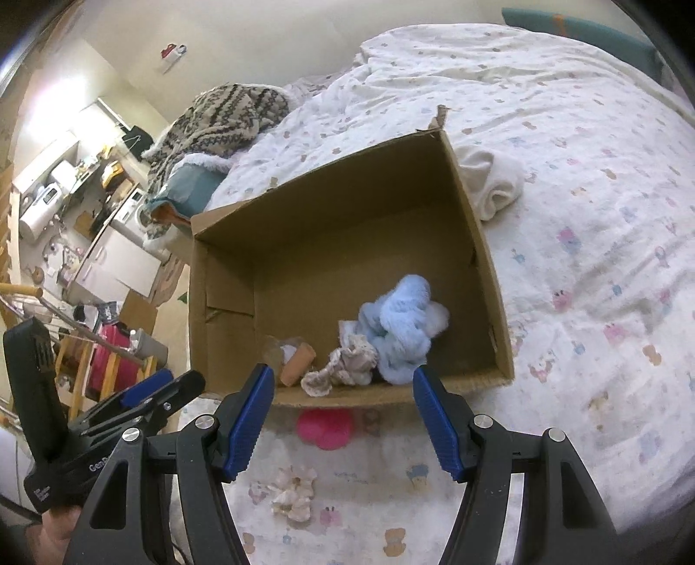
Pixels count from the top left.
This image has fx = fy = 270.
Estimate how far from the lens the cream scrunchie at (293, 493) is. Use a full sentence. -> The cream scrunchie at (293, 493) appears at a camera distance of 20.5 centimetres.
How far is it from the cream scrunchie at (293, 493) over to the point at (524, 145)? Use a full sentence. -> In the real scene, the cream scrunchie at (293, 493) and the point at (524, 145) are separated by 52.6 centimetres, point to point.
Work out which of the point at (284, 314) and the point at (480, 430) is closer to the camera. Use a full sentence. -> Between the point at (284, 314) and the point at (480, 430), the one more in the foreground is the point at (480, 430).
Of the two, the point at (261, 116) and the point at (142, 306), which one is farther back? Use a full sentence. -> When the point at (261, 116) and the point at (142, 306) are compared by camera distance, the farther is the point at (142, 306).
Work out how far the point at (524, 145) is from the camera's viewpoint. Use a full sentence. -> Along the camera's viewing axis, the point at (524, 145) is 27.9 centimetres out.
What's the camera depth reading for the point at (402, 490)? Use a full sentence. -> Along the camera's viewing axis, the point at (402, 490) is 18.3 centimetres out.
